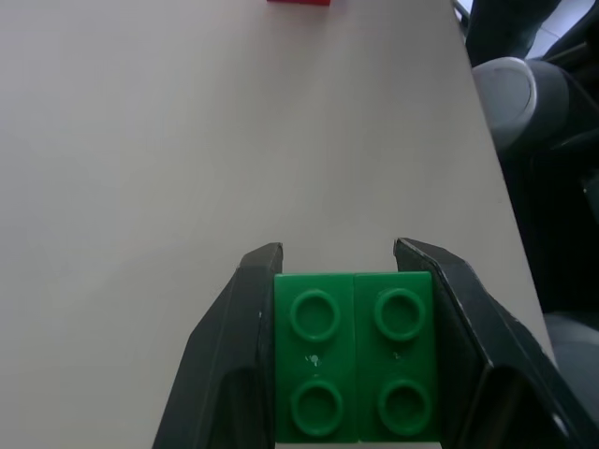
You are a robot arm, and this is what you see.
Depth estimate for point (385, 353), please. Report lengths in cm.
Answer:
7 cm
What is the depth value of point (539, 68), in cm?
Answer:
31 cm
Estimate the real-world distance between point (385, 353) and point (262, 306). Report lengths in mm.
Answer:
26 mm
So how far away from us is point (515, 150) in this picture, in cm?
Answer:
33 cm
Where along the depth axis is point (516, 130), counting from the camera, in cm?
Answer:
31 cm
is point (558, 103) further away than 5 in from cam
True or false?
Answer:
True
